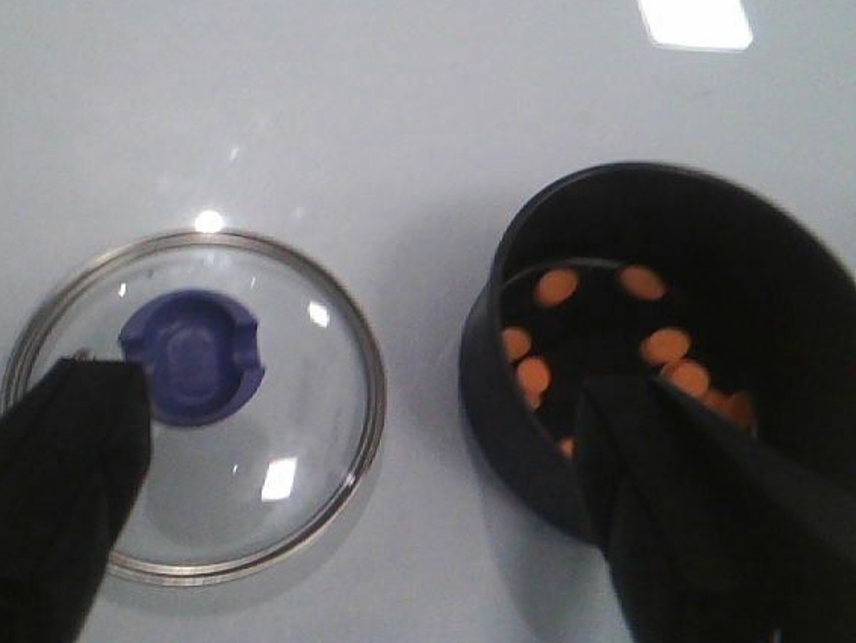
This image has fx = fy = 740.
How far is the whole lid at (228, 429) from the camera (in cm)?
36.5
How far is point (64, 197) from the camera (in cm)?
39.3
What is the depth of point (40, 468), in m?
0.081
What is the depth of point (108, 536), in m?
0.088
